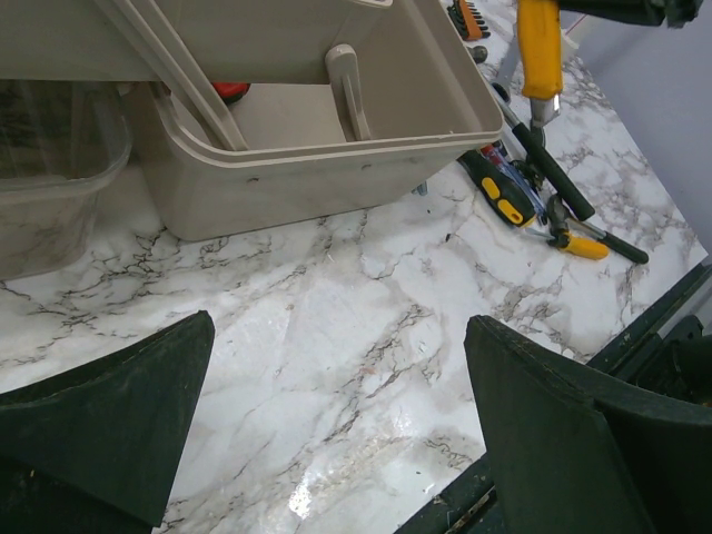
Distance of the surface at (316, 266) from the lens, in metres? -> It's 0.304 m away.
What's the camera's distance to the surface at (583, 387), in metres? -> 0.083 m from the camera.
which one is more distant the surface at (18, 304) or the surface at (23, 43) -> The more distant is the surface at (18, 304).
